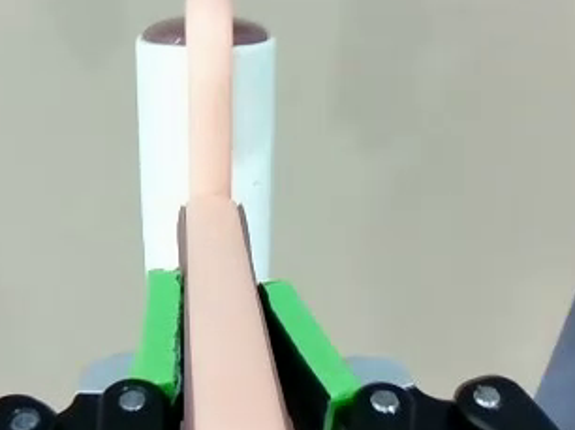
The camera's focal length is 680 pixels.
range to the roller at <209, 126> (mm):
171
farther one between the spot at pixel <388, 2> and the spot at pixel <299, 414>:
spot at pixel <388, 2>
